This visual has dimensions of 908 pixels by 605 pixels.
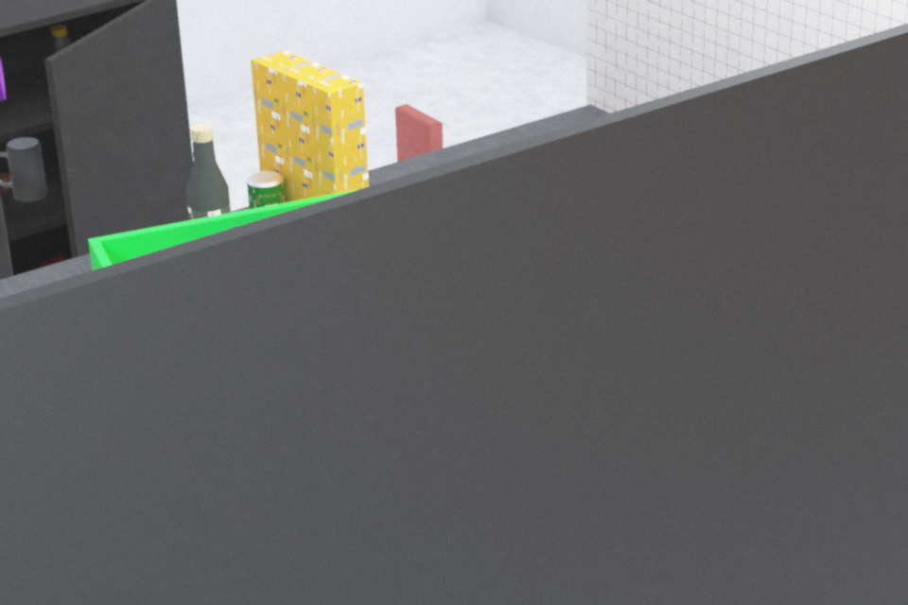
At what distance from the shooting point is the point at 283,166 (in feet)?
8.631

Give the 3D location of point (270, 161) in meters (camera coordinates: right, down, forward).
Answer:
(-0.269, -0.207, 2.654)

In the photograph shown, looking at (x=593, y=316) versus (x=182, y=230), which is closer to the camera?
(x=593, y=316)

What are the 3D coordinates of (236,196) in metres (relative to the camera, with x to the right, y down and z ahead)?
(-0.606, -0.297, 5.069)

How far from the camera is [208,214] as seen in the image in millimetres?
2562

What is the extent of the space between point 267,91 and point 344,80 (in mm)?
140

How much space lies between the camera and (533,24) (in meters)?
6.122

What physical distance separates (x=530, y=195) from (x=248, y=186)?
3.109 ft

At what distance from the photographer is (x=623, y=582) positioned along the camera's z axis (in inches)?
80.42

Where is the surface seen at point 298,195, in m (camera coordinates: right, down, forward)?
(-0.225, -0.155, 2.625)

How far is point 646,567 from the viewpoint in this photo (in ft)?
6.746

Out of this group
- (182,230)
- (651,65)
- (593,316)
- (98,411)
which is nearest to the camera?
(98,411)

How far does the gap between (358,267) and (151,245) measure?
803 mm

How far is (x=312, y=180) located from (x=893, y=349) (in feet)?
2.839

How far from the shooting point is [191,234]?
94.59 inches

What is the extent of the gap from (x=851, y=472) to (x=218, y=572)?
88.3 cm

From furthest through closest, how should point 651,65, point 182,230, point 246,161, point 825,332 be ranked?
point 246,161, point 651,65, point 182,230, point 825,332

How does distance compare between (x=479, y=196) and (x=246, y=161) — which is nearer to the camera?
(x=479, y=196)

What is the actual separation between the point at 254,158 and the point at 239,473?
3.708 meters

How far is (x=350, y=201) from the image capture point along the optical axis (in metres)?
1.618

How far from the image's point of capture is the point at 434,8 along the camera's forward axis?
6145mm

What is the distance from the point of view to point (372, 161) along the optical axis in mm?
5260
